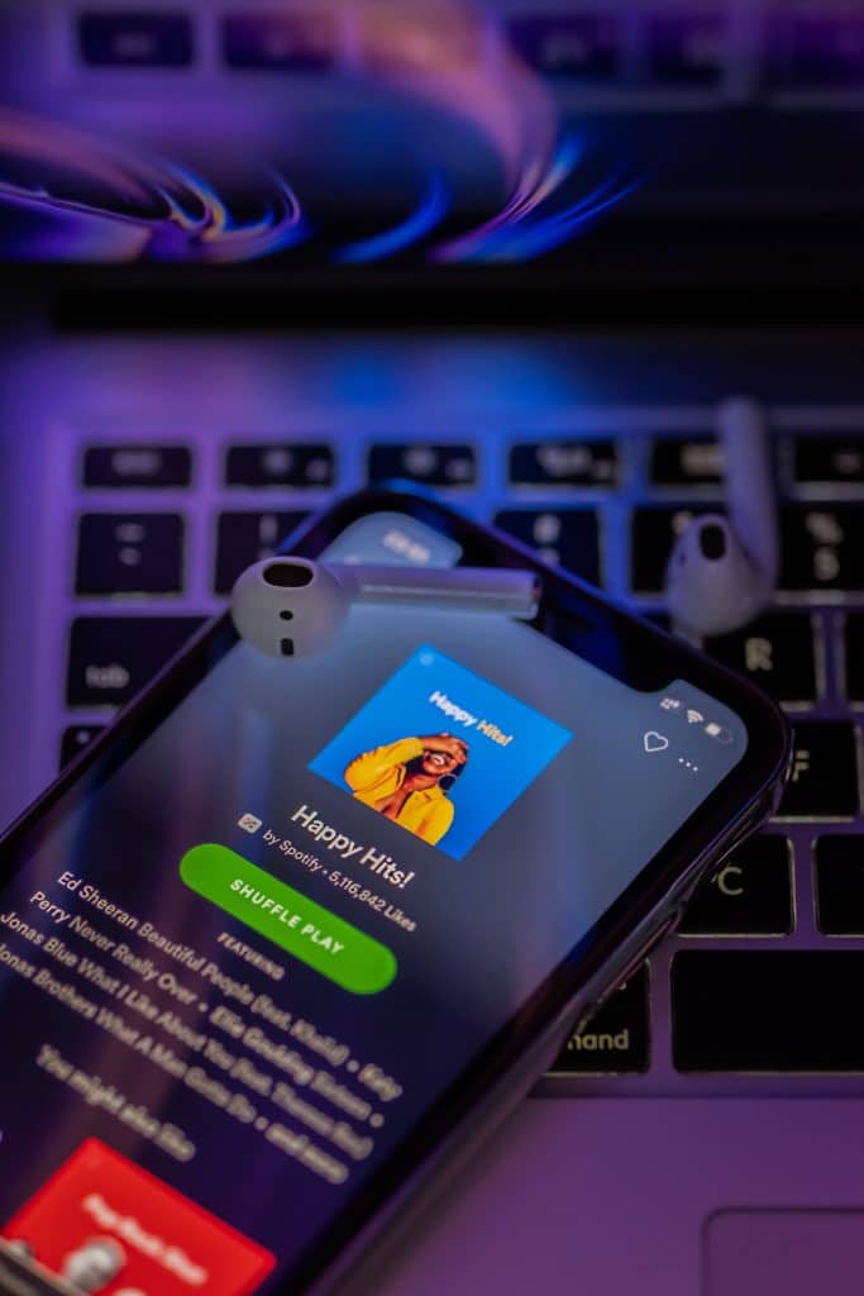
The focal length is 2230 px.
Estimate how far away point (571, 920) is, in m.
0.279
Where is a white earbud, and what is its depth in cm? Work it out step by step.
Pixel: (332, 589)
Edge pixels: (230, 609), (539, 584)
Size in the image = √((539 - 230)² + (609 - 584)²) = 310 px
Physical size ≈ 4.0 cm
Distance = focal length · physical size / size in the image = 2230 · 4.0 / 310 = 28.8 cm
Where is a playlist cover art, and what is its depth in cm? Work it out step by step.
Pixel: (439, 752)
Edge pixels: (315, 757), (572, 737)
Size in the image = √((572 - 315)² + (757 - 737)²) = 258 px
Physical size ≈ 3.3 cm
Distance = focal length · physical size / size in the image = 2230 · 3.3 / 258 = 28.5 cm
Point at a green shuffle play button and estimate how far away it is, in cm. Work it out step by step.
Pixel: (289, 920)
Edge pixels: (185, 856), (390, 980)
Size in the image = √((390 - 185)² + (980 - 856)²) = 240 px
Physical size ≈ 3.0 cm
Distance = focal length · physical size / size in the image = 2230 · 3.0 / 240 = 27.9 cm
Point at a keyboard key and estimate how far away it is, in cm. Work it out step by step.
Pixel: (120, 654)
Edge pixels: (66, 684), (201, 616)
Size in the image = √((201 - 66)² + (684 - 616)²) = 151 px
Physical size ≈ 2.0 cm
Distance = focal length · physical size / size in the image = 2230 · 2.0 / 151 = 29.5 cm
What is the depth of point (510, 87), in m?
0.290
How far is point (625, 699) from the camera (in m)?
0.289
